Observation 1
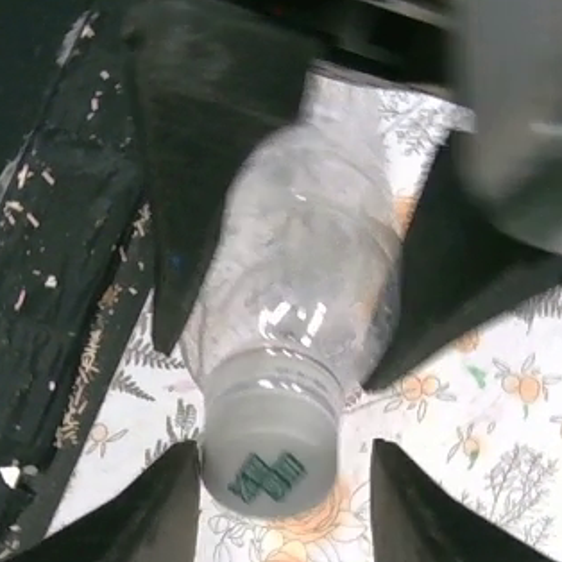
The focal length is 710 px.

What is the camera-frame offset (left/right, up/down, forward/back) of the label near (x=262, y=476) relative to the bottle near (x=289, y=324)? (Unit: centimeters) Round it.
1 centimeter left, 3 centimeters down, 2 centimeters back
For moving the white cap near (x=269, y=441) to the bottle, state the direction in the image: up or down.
up
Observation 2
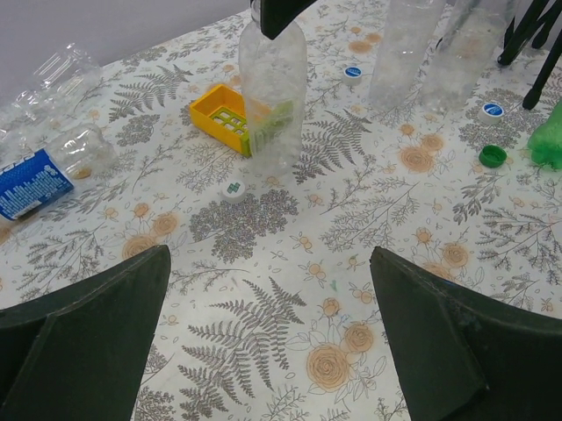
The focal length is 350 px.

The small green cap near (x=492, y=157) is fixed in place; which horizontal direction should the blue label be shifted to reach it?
right
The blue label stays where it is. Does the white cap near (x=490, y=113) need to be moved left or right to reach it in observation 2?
left
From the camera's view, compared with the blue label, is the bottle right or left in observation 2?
right
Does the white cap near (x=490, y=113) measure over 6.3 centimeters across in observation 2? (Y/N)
N
